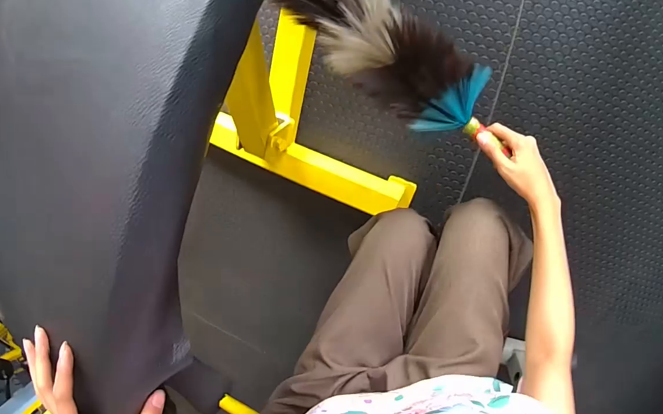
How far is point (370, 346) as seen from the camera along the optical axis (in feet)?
1.608

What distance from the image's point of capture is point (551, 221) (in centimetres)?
36.5

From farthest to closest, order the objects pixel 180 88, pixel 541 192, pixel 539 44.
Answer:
1. pixel 539 44
2. pixel 541 192
3. pixel 180 88

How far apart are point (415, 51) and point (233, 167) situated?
594 mm

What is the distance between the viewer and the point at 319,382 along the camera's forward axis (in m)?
0.477

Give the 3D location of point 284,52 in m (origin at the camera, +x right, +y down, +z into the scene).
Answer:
(-0.092, -0.293, 0.638)

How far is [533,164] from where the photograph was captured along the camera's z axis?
0.370 meters

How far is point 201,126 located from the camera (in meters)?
0.200

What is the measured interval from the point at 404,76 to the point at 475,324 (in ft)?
1.005

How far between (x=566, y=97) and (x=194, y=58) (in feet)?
2.288

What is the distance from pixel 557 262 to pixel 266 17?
0.740 m

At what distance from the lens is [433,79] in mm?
355

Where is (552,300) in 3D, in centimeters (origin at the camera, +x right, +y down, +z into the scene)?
(25.1, 11.8, 34.9)

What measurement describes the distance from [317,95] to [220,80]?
60.4cm

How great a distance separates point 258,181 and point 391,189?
11.92 inches

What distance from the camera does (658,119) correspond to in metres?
0.531

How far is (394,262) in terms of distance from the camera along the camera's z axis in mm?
483

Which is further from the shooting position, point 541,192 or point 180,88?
point 541,192

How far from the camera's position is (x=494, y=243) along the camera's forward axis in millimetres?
418

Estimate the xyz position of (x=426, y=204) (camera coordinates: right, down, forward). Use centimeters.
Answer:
(21.5, -0.2, 80.0)

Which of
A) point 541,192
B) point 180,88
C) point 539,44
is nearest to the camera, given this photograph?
point 180,88
